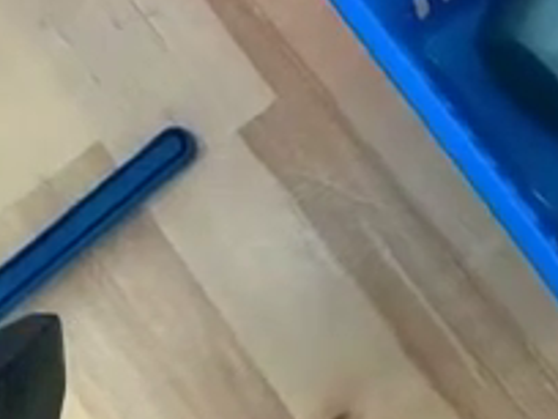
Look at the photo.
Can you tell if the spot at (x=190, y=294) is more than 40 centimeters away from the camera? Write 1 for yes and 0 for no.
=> 0
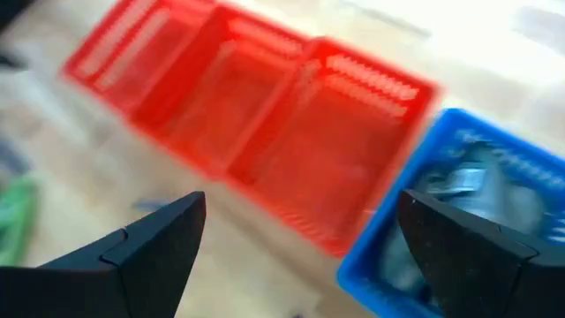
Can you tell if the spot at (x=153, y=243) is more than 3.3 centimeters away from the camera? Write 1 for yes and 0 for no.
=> 1
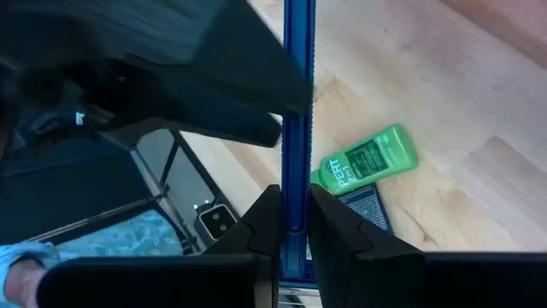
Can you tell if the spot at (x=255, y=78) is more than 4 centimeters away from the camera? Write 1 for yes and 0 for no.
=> 1
